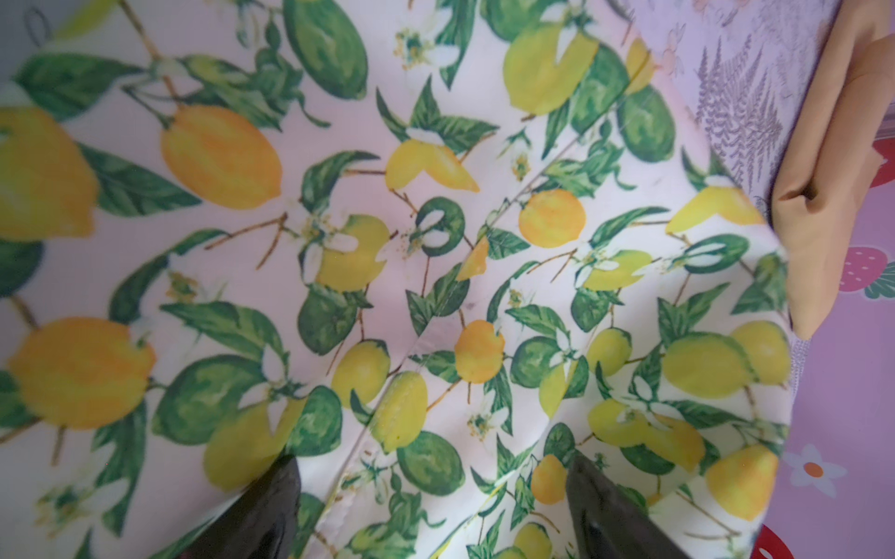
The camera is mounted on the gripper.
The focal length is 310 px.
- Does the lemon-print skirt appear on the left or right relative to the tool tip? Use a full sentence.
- To reach the lemon-print skirt, the hand has to go left.
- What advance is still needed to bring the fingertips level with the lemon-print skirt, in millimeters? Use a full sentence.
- The gripper's remaining advance to be level with the lemon-print skirt is 33 millimetres.
